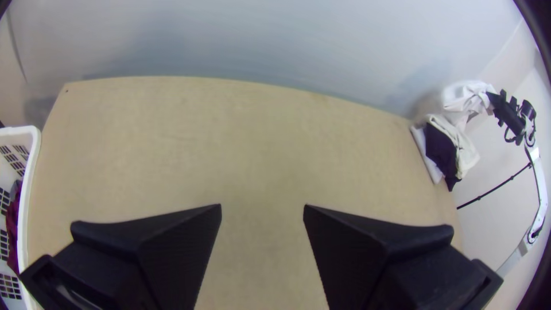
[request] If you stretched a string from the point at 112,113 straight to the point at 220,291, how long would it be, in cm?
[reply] 32.0
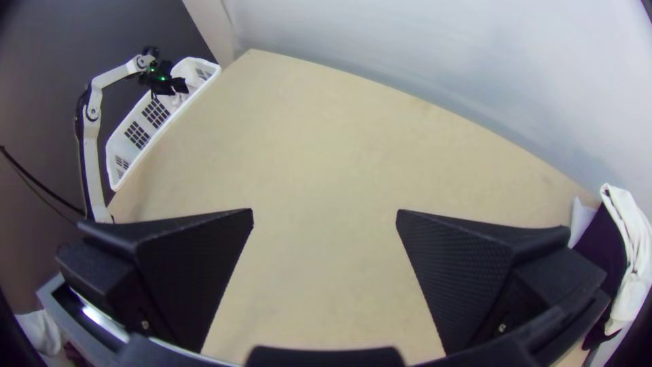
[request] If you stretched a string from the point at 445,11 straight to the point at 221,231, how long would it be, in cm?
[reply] 51.2
